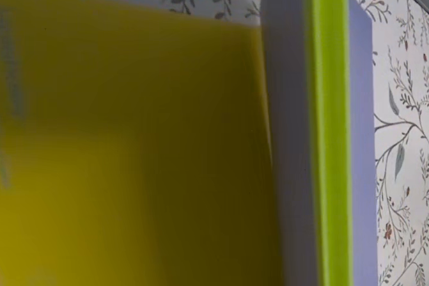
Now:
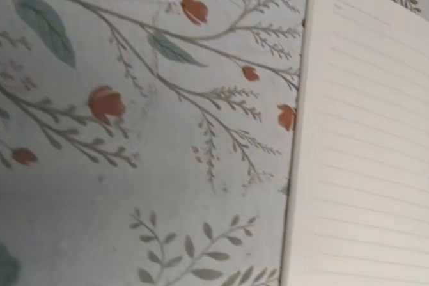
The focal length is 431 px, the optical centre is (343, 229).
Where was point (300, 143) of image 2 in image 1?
out of view
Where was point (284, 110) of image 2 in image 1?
out of view
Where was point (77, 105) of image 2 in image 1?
out of view
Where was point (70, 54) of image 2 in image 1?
out of view
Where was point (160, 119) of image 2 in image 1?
out of view
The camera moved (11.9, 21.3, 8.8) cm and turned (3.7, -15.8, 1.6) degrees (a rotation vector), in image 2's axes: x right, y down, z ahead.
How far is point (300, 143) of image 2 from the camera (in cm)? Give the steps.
In image 1: out of view, so can't triangulate
Depth ≈ 20.4 cm
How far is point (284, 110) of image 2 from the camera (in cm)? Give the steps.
In image 1: out of view, so can't triangulate
Depth ≈ 20.2 cm
